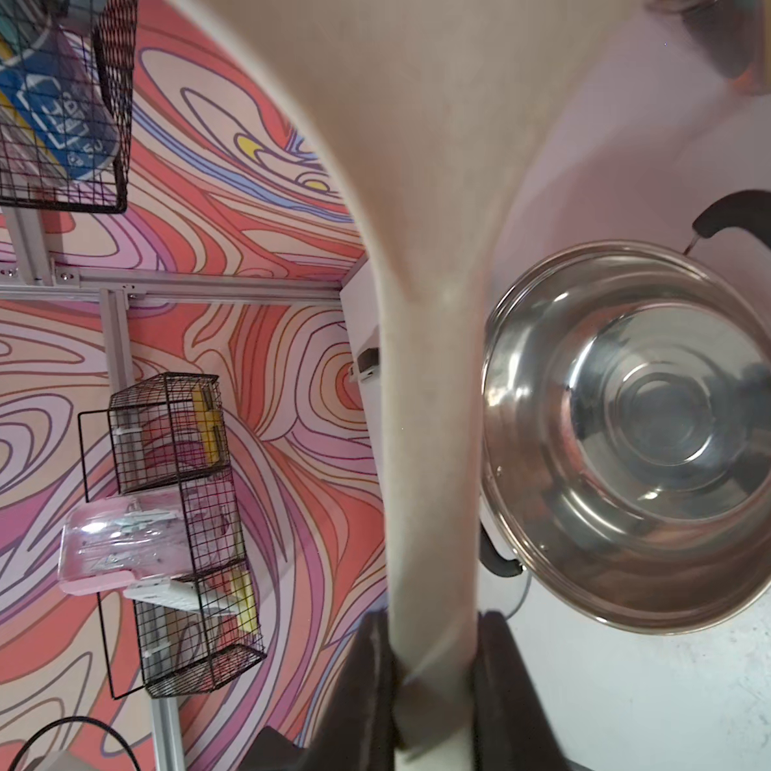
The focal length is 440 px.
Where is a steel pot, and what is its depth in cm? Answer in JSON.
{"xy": [647, 469], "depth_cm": 41.7}
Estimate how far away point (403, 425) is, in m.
0.074
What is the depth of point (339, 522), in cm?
81.1
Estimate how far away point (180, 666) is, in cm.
58.2
